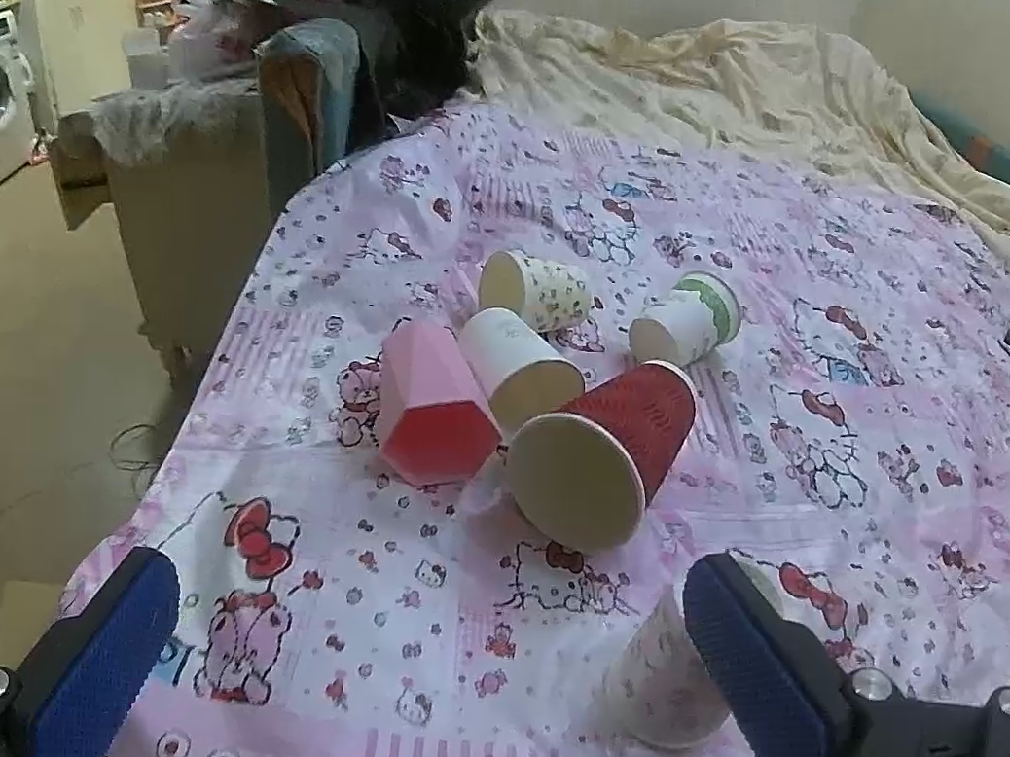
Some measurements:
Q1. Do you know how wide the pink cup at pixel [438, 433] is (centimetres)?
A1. 6.2

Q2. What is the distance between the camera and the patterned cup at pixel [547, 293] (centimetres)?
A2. 45.0

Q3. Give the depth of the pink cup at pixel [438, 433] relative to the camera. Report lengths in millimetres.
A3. 334

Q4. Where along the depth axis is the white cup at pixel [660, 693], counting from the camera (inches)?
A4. 8.5

